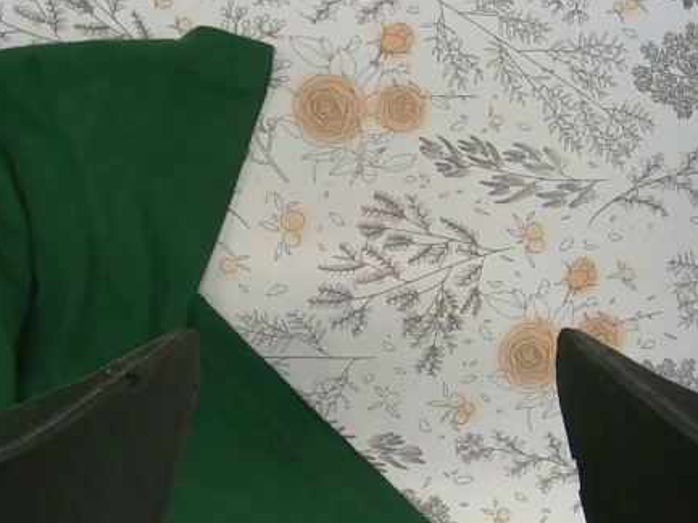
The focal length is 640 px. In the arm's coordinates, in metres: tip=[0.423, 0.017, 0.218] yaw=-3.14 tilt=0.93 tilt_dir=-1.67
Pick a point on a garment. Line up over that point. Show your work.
Garment: pixel (49, 183)
Spot straight below the gripper: (327, 315)
Error right in the picture ≈ -0.146 m
Error up in the picture ≈ 0.068 m
Picture right, in the arm's axes = (cos(yaw), sin(yaw)) = (cos(-3.14), sin(-3.14)) = (-1.000, -0.002)
Picture up, in the arm's axes = (-sin(yaw), cos(yaw)) = (0.002, -1.000)
Move = error right × picture right + error up × picture up = -0.146 × (-1.000, -0.002) + 0.068 × (0.002, -1.000) = (0.146, -0.068) m
Target = tip + move = (0.423, 0.017) + (0.146, -0.068) = (0.569, -0.051) m
Distance to move = √(0.146² + (-0.068)²) = 0.161 m
Lined up before moving (within 0.02 m)? 0.161 ≥ 0.02, so no
